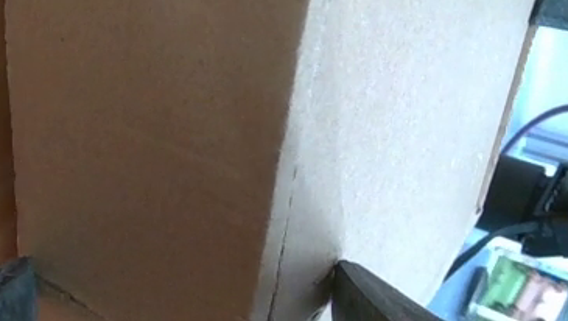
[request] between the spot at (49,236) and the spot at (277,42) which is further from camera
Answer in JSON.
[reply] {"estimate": "spot at (49,236)"}
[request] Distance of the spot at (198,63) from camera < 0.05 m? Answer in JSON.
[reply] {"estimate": false}
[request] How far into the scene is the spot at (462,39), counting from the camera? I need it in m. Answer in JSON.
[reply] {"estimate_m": 0.206}
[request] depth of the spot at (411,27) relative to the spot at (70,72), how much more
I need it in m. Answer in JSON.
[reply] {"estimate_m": 0.031}
